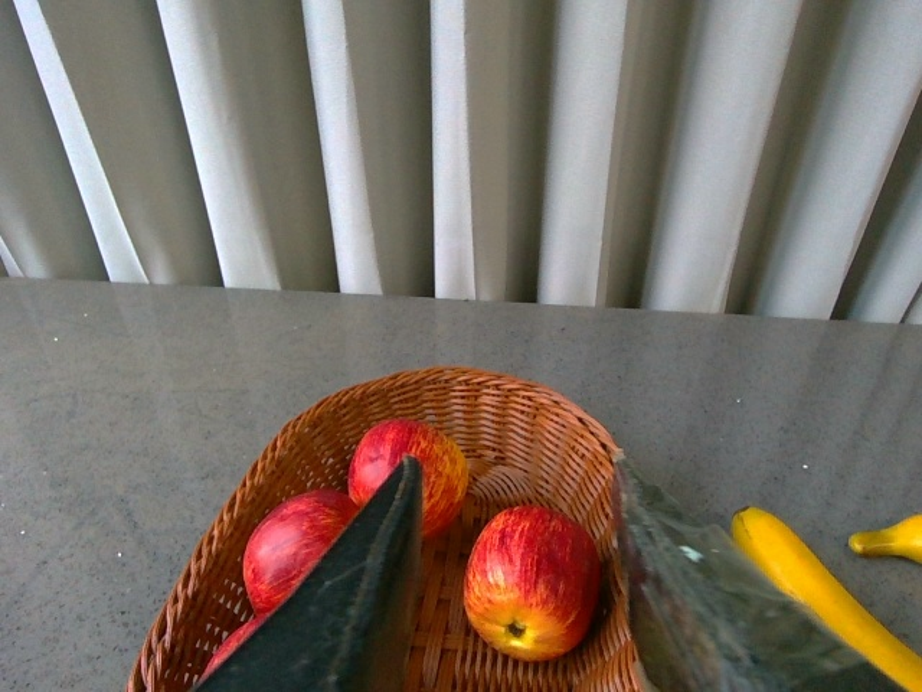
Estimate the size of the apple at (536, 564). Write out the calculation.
Real span: about 7.4 cm
Edges: (511, 655), (552, 511)
Span in the image = sqrt((552 - 511)^2 + (655 - 511)^2) = 150 px
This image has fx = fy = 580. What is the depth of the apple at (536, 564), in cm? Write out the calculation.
Depth = focal length * real span / span in the image = 580 * 7.4 / 150 = 28.6 cm
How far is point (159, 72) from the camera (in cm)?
61.8
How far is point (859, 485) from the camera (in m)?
0.432
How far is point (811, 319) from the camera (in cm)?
65.8
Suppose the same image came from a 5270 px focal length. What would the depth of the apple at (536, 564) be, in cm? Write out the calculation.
Depth = focal length * real span / span in the image = 5270 * 7.4 / 150 = 260.0 cm
